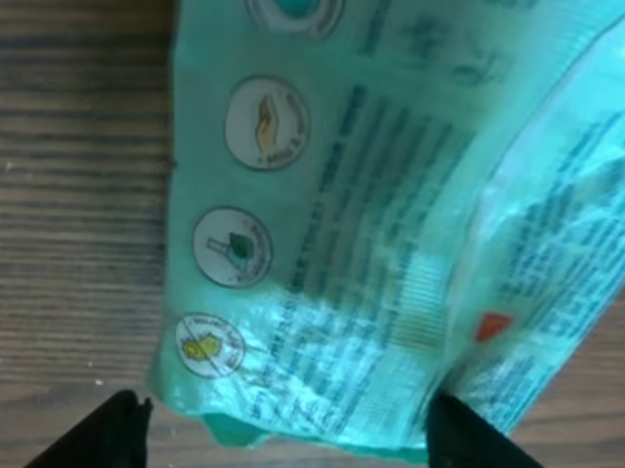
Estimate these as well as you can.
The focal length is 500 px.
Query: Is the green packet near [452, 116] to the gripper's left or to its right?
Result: That's right.
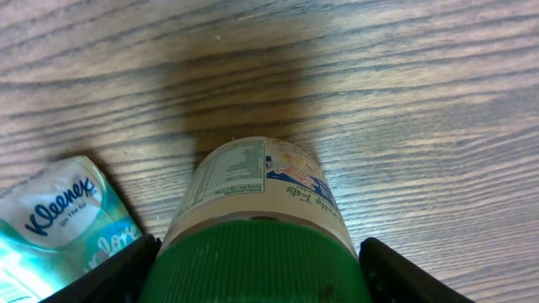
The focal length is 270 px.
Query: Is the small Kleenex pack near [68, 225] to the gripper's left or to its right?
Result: That's left.
